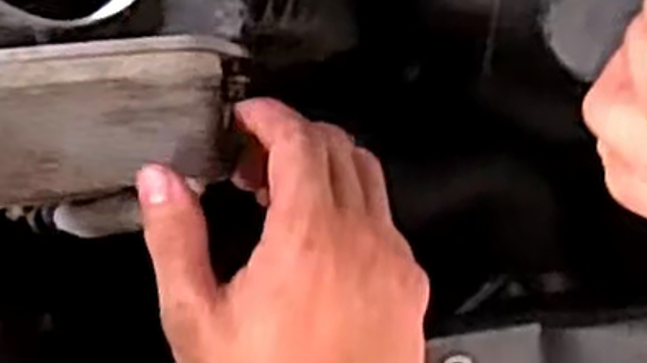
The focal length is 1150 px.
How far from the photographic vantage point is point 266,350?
407 mm

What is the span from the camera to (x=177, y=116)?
0.438 m

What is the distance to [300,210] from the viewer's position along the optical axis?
40.8cm

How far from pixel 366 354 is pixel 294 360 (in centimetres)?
2.9

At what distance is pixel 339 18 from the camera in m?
0.604

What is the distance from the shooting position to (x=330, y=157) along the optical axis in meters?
0.431

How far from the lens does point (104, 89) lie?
43.0cm

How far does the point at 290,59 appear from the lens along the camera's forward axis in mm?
614

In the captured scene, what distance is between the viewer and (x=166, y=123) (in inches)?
17.16

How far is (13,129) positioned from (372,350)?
15.5cm

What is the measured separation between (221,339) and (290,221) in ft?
0.159

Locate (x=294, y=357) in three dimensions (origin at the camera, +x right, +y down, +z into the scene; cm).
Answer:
(-1.1, 6.2, 40.8)

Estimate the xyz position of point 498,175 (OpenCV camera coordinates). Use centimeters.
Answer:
(9.0, -0.3, 61.3)

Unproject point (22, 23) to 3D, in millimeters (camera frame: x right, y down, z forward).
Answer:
(-119, -62, 445)

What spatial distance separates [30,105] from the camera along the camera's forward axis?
1.384 ft
